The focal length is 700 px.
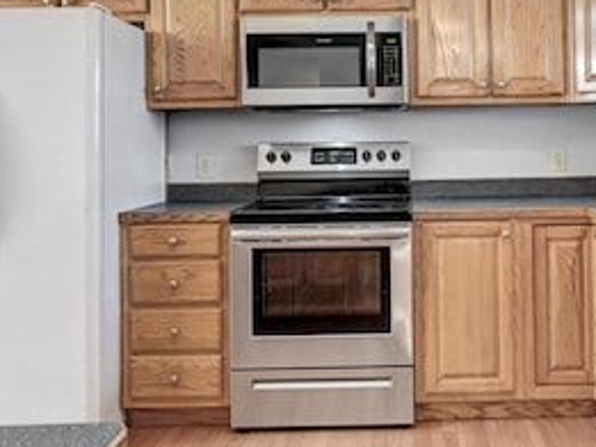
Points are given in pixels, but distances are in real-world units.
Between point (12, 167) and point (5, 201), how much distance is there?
5.2 inches

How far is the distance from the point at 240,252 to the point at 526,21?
5.44 ft

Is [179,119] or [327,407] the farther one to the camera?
[179,119]

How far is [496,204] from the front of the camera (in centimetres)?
307

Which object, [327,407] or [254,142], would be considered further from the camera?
[254,142]

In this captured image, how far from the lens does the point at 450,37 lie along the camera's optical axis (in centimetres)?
312

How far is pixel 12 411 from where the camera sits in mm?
3009

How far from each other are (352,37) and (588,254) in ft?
4.69

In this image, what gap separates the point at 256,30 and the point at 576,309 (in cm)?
189

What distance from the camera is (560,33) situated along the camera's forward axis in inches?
120

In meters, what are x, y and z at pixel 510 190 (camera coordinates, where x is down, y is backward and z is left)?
(-0.17, -3.43, -1.08)

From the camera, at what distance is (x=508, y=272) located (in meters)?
2.91

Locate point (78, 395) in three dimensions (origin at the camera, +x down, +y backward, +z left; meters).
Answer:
(0.63, -2.97, 0.80)

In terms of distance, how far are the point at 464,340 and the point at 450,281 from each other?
26 cm

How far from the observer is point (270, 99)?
3262mm

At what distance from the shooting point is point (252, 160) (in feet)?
11.9

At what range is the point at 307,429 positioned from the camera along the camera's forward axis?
10.2 feet

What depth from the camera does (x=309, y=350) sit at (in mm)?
3050

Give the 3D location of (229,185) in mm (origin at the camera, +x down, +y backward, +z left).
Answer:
(-204, -3637, 323)

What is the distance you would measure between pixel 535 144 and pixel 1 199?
237cm
